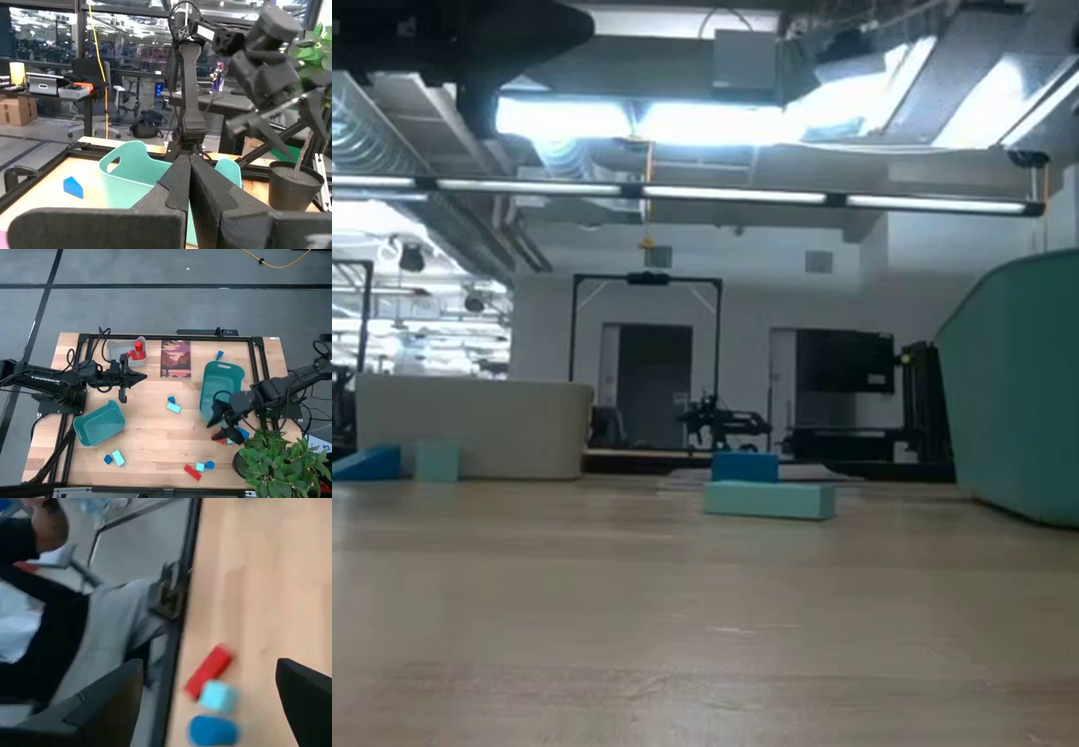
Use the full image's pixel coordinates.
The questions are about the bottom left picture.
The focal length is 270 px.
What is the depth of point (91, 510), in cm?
252.5
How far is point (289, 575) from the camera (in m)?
0.34
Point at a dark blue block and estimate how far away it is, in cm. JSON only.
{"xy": [211, 730], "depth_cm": 25.8}
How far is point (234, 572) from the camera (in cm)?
38.5
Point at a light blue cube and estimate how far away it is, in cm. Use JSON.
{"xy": [217, 696], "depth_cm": 30.1}
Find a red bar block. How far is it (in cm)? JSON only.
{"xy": [207, 672], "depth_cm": 33.1}
